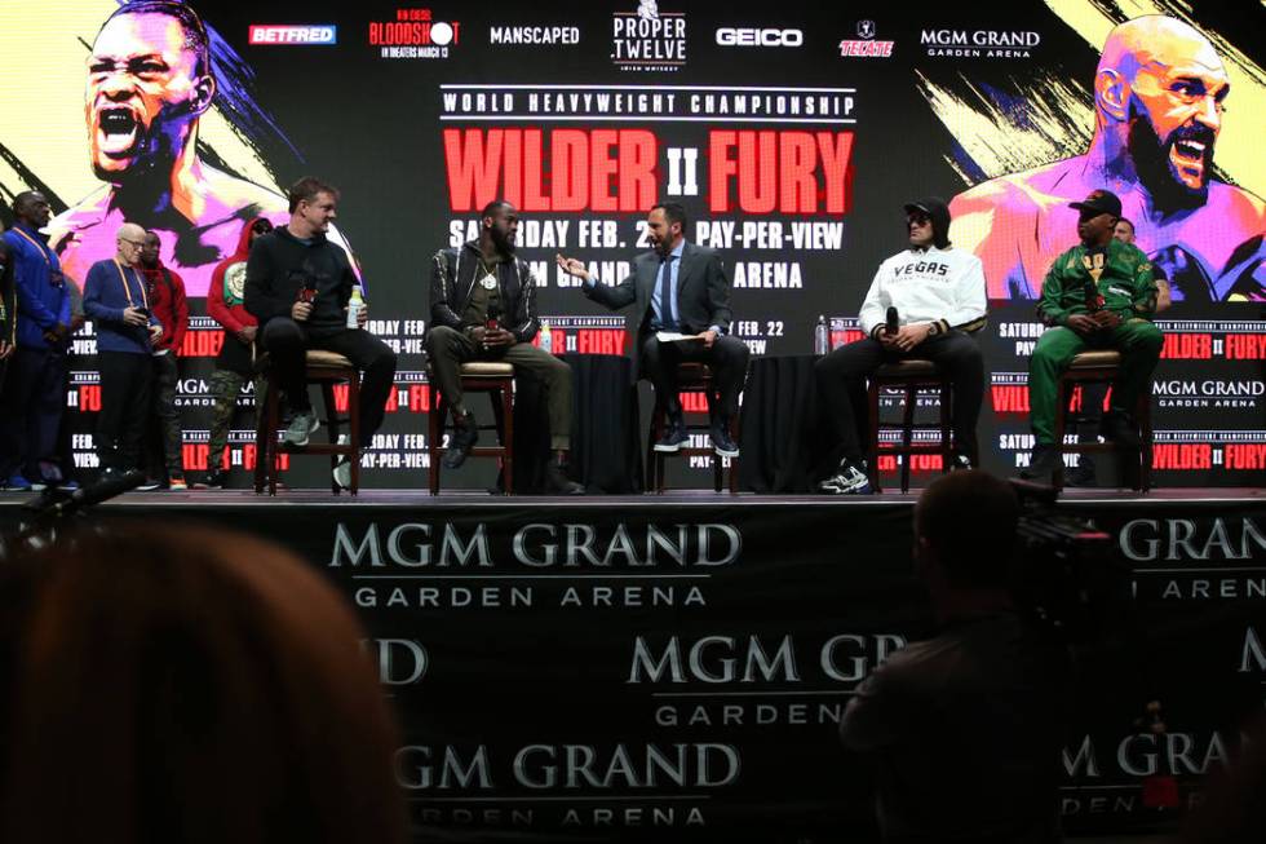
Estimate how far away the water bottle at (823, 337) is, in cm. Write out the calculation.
Opposite edges: (822, 314), (822, 355)
Real size ≈ 19.9 cm
Apparent size = 355 − 314 = 41 px
Focal length ≈ 1240 px
Distance from the camera = focal length × real size / apparent size = 1240 × 19.9 / 41 = 601.9 cm
